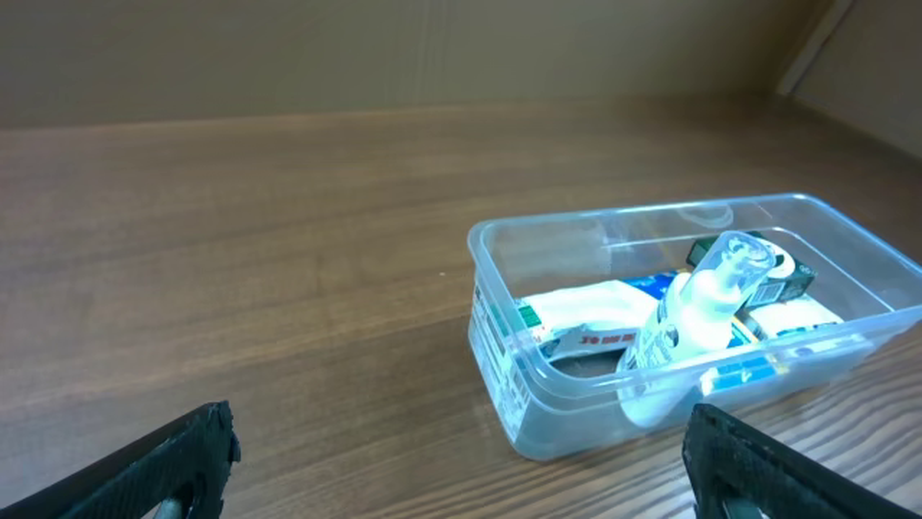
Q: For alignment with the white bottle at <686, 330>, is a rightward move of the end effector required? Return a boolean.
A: True
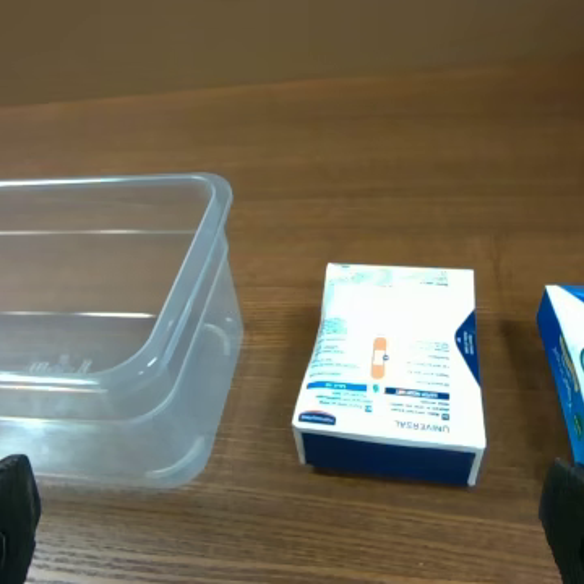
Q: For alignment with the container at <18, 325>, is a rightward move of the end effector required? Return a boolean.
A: False
